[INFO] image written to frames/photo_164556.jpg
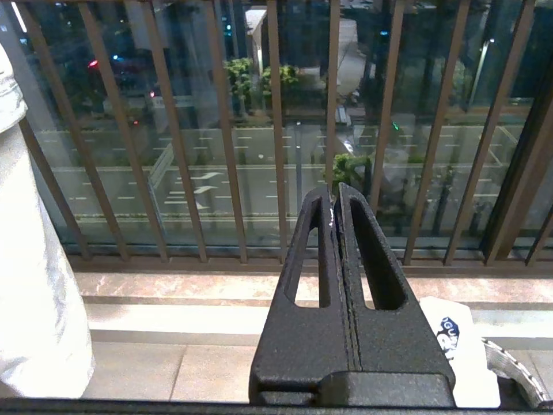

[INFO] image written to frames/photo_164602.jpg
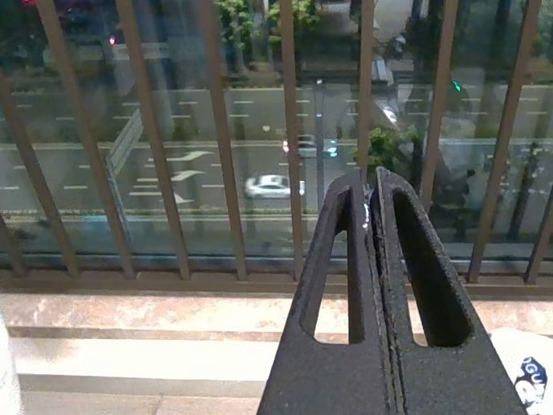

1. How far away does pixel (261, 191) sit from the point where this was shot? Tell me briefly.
Pixel (261, 191) lies at roughly 107.4 centimetres from the camera.
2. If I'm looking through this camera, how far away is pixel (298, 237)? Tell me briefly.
The range from the camera to pixel (298, 237) is 110.6 centimetres.
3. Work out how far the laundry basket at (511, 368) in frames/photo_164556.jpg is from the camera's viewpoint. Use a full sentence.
Judging by eye, the laundry basket at (511, 368) in frames/photo_164556.jpg is 86.3 centimetres from the camera.
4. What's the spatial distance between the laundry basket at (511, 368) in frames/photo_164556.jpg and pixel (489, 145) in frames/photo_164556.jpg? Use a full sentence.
The vector from the laundry basket at (511, 368) in frames/photo_164556.jpg to pixel (489, 145) in frames/photo_164556.jpg has a length of 55.3 centimetres.
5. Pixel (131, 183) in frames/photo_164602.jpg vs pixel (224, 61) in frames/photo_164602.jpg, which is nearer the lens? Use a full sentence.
In the comparison between pixel (131, 183) in frames/photo_164602.jpg and pixel (224, 61) in frames/photo_164602.jpg, the closer to the camera is pixel (224, 61) in frames/photo_164602.jpg.
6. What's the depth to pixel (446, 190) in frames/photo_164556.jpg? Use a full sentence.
The distance from the camera to pixel (446, 190) in frames/photo_164556.jpg is 101.1 centimetres.
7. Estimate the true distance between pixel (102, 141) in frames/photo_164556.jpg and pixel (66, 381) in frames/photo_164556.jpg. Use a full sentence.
The vector from pixel (102, 141) in frames/photo_164556.jpg to pixel (66, 381) in frames/photo_164556.jpg has a length of 57.0 centimetres.
